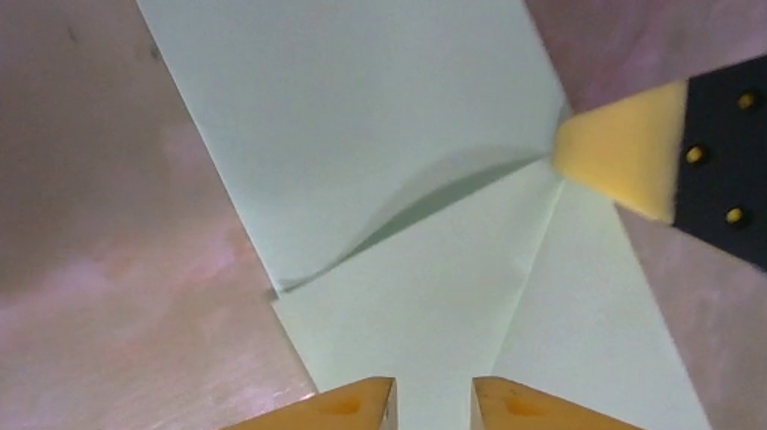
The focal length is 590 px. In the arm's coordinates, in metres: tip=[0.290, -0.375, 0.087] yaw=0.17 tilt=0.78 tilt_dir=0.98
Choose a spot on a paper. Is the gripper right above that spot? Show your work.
Paper: pixel (331, 5)
Where the gripper would land: (277, 299)
Offset right in the picture ≈ 0.013 m
Offset up in the picture ≈ 0.081 m
Picture right, in the arm's axes = (cos(yaw), sin(yaw)) = (cos(0.17), sin(0.17)) = (0.986, 0.169)
Picture up, in the arm's axes = (-sin(yaw), cos(yaw)) = (-0.169, 0.986)
Move = offset right × picture right + offset up × picture up = 0.013 × (0.986, 0.169) + 0.081 × (-0.169, 0.986) = (-0.001, 0.082) m
Goal = tip + move = (0.290, -0.375) + (-0.001, 0.082) = (0.289, -0.293) m
Distance to move = √((-0.001)² + 0.082²) = 0.082 m
Lined up (within 0.02 m)? 0.082 ≥ 0.02, so no
